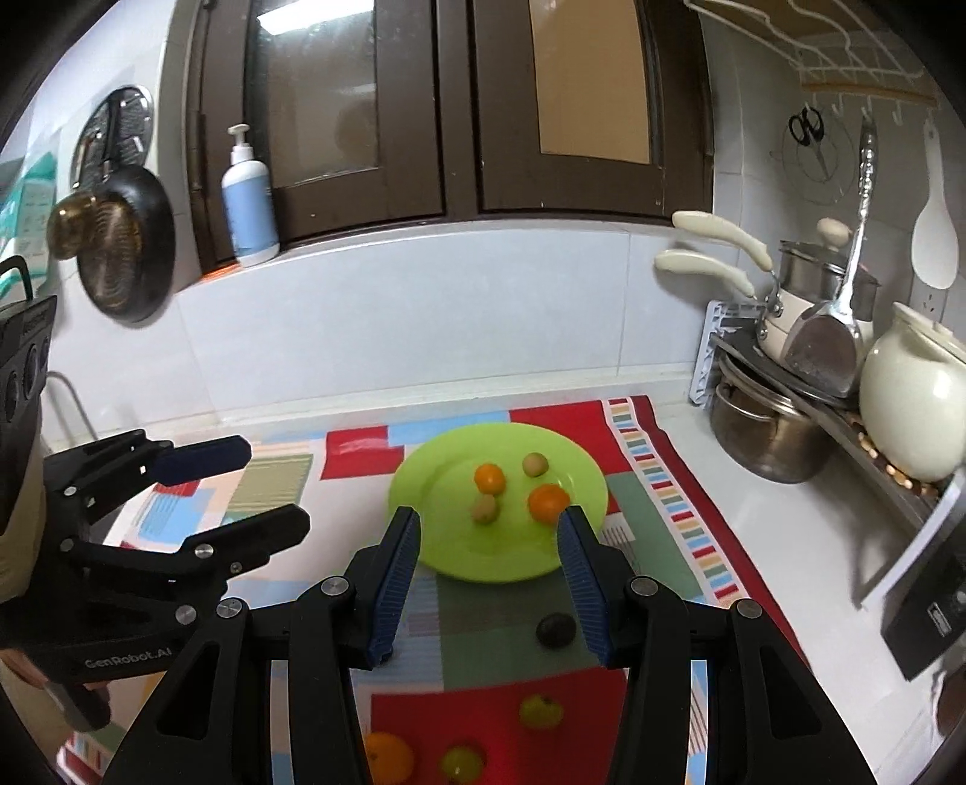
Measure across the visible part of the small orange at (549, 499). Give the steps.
Actual size ≈ 3.6 cm
Edge pixels: (536, 519), (558, 486)
Apparent size = √((558 − 536)² + (519 − 486)²) = 40 px
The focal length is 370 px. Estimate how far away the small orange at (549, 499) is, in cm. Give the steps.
Depth = focal length × actual size / apparent size = 370 × 3.6 / 40 = 33.3 cm
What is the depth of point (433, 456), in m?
0.414
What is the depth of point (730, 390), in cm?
38.4
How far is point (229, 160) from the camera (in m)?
0.312
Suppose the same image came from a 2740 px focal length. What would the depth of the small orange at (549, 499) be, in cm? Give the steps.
Depth = focal length × actual size / apparent size = 2740 × 3.6 / 40 = 246.6 cm
